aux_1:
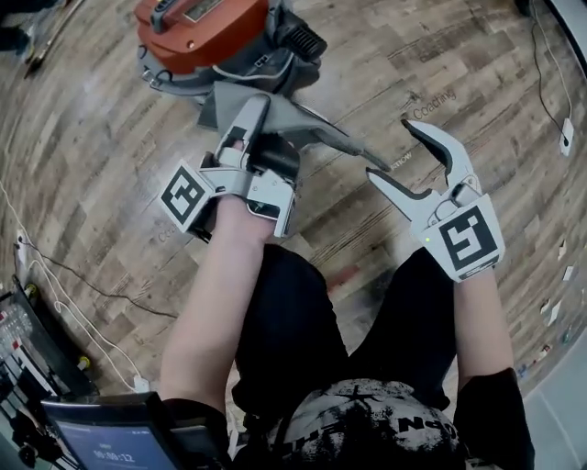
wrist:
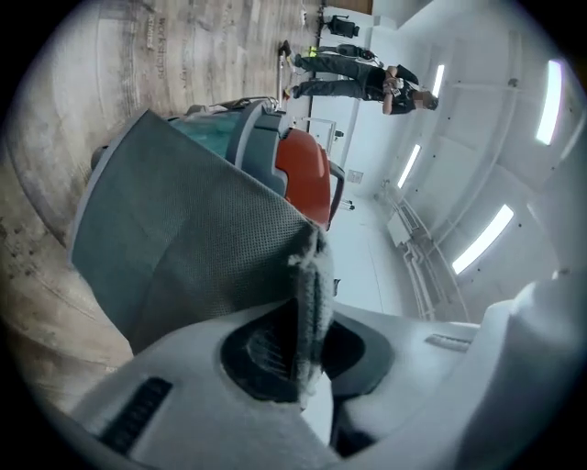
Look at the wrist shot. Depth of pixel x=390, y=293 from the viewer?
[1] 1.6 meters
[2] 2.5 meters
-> [2]
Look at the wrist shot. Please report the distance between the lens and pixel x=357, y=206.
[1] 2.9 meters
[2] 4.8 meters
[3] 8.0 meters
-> [2]
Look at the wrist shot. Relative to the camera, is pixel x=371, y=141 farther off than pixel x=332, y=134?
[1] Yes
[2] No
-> [1]
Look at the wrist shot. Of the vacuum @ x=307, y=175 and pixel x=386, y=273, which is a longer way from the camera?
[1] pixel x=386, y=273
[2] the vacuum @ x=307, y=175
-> [1]
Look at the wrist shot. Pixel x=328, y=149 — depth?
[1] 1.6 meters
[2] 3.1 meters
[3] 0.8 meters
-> [2]
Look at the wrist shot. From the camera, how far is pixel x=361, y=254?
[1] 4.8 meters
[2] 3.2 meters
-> [2]
